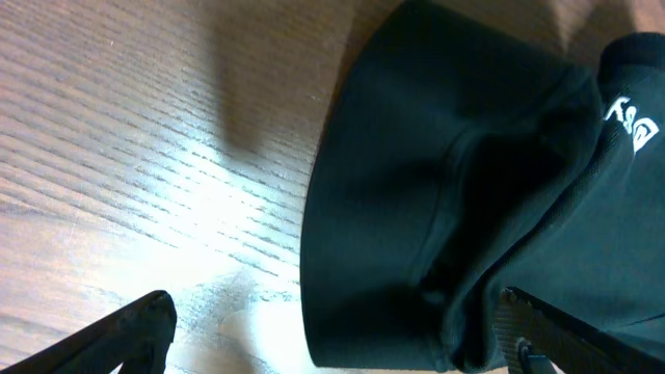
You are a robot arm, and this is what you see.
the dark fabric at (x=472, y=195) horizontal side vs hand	Right
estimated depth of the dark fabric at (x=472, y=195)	159 mm
